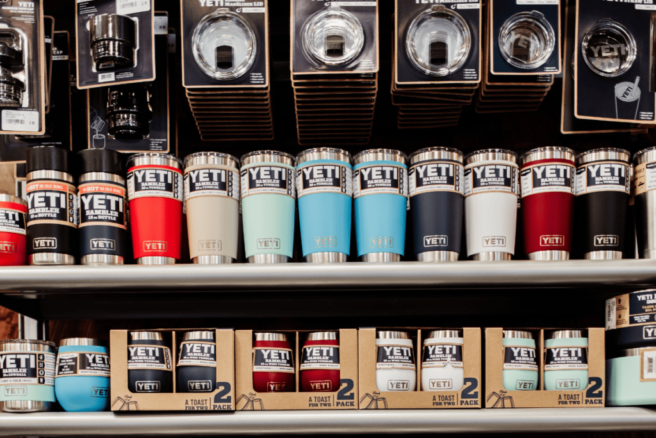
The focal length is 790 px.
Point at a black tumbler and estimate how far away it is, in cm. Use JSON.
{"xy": [437, 202], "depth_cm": 122.0}
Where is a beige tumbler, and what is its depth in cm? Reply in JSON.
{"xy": [212, 206], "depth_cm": 122.8}
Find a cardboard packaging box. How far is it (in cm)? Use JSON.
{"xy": [173, 398], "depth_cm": 117.1}
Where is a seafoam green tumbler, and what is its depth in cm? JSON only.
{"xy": [268, 206], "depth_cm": 122.6}
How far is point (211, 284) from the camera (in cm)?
118.5
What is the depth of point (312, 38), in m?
1.309
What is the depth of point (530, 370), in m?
1.190
